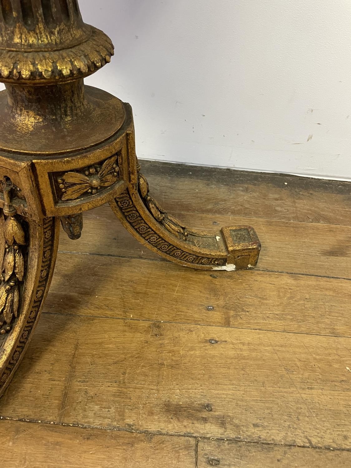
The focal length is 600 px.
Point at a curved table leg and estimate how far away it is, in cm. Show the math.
Position in the image: (182, 236)
Edges: (111, 202), (255, 265)
Span in the image = sqrt((255 - 111)^2 + (265 - 202)^2) = 157 px
Physical span: about 29.6 cm
Depth = focal length * physical span / span in the image = 600 * 29.6 / 157 = 113.1 cm
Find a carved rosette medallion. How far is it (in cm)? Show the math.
Position in the image: (89, 179)
Edges: (60, 191), (118, 167)
Span in the image = sqrt((118 - 60)^2 + (191 - 167)^2) = 63 px
Physical span: about 9.3 cm
Depth = focal length * physical span / span in the image = 600 * 9.3 / 63 = 88.6 cm
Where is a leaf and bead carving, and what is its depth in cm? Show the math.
Position in the image: (160, 211)
Edges: (137, 177), (184, 240)
Span in the image = sqrt((184 - 137)^2 + (240 - 177)^2) = 79 px
Physical span: about 14.3 cm
Depth = focal length * physical span / span in the image = 600 * 14.3 / 79 = 108.6 cm
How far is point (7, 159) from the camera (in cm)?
85.0
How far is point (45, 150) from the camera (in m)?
0.859
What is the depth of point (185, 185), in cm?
137.7
